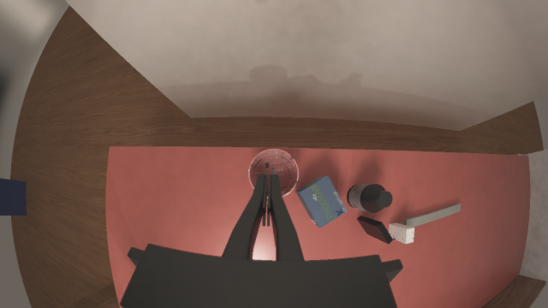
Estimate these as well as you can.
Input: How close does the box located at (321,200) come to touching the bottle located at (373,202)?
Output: 33 millimetres.
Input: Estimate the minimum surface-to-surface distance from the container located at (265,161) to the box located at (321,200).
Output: 12 millimetres.
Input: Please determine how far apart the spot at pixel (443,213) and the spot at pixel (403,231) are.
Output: 206 millimetres.
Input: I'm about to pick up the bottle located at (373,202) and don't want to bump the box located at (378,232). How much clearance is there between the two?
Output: 18 millimetres.
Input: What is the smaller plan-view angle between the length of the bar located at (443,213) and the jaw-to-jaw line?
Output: 6 deg.
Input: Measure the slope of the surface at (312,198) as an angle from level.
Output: 0 deg.
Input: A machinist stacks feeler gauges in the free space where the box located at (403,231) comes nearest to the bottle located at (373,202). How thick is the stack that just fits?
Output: 92 millimetres.
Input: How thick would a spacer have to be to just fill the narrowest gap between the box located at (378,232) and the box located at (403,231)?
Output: 54 millimetres.
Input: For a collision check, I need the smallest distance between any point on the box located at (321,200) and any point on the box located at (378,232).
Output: 65 millimetres.
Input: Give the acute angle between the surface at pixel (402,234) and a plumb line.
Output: 1 deg.
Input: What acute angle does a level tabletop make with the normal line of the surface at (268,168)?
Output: 90 deg.
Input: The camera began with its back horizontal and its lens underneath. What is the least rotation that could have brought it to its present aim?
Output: 9 deg.
